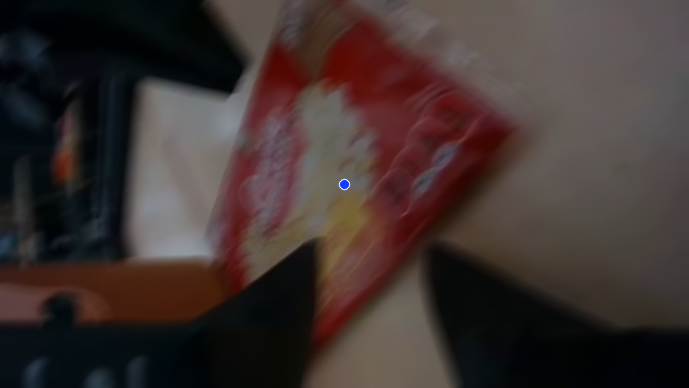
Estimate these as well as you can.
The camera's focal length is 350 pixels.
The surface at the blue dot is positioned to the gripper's left.
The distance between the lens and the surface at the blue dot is 120 mm.
